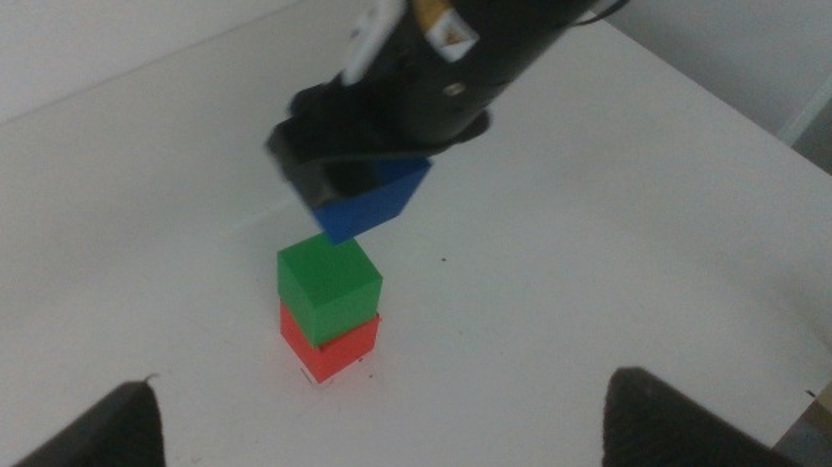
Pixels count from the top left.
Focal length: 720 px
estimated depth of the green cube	46 cm
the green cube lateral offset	2 cm to the left
